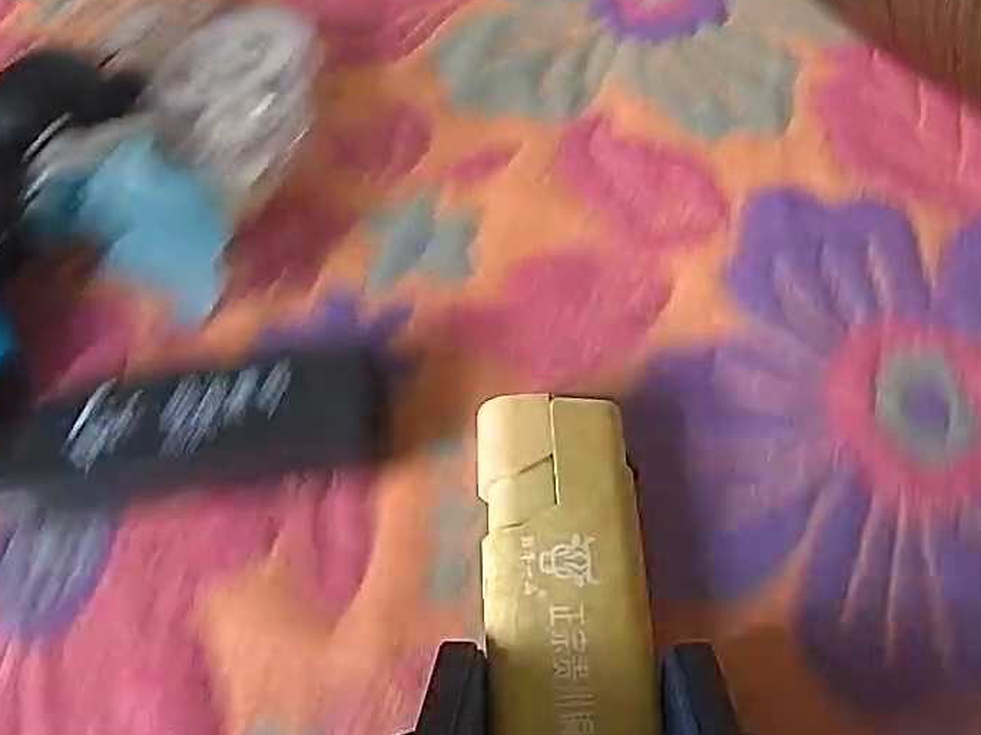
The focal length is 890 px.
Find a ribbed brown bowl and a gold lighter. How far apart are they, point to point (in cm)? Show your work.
Ribbed brown bowl: pixel (914, 5), depth ≈ 14.4 cm
Gold lighter: pixel (566, 578), depth ≈ 12.3 cm
Offset across the image ≈ 12.2 cm
Depth offset = 14.4 - 12.3 = 2.1 cm
Distance = √(offset across the image² + depth offset²) = √(12.2² + 2.1²) = 12.4 cm
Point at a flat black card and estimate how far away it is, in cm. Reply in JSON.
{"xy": [198, 420], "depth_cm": 14.0}
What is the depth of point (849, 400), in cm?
15.3
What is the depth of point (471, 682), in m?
0.109
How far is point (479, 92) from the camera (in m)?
0.204
